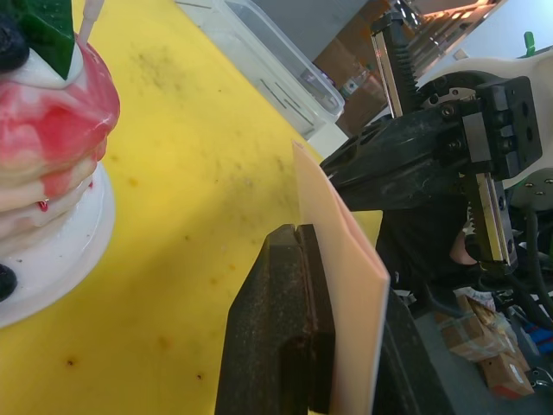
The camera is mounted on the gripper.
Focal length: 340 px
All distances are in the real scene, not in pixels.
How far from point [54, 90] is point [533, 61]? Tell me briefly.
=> I'd say 174 mm.
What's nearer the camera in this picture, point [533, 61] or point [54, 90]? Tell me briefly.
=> Closer: point [54, 90]
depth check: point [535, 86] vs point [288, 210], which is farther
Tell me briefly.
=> point [288, 210]
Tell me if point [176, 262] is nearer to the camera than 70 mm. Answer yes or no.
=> no
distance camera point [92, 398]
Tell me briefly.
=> About 109 mm from the camera.
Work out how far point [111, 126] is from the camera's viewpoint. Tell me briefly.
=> Close to 111 mm.
